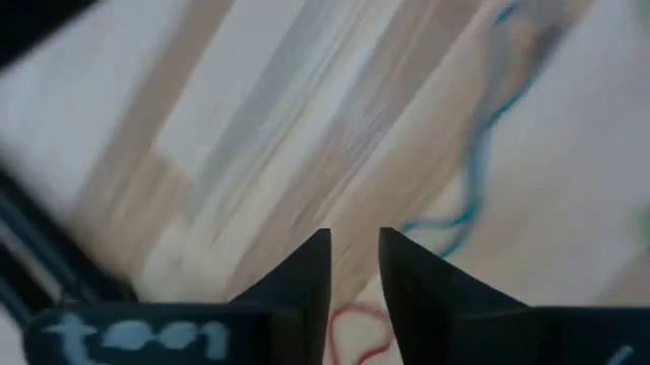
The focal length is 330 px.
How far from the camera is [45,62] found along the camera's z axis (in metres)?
0.26

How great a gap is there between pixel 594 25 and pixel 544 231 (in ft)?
0.34

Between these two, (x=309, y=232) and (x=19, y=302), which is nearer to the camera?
(x=309, y=232)

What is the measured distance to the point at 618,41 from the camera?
0.15 meters

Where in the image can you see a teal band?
(477, 183)

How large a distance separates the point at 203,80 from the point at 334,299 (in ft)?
0.55

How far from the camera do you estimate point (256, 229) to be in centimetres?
21.2

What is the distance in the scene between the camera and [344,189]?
0.640ft

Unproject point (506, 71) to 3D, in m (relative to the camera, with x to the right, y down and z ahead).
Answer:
(0.093, -0.059, 0.169)

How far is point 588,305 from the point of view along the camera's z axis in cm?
16.1

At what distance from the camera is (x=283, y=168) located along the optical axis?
0.674 feet

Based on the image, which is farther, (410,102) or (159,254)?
(159,254)

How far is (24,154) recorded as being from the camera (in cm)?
26.9

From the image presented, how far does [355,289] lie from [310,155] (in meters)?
0.09

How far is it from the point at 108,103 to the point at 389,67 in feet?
0.68

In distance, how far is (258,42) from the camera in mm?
207

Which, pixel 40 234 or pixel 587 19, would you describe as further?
pixel 40 234

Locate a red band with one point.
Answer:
(355,330)

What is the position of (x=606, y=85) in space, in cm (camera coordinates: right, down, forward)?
(13.5, -4.9, 15.7)
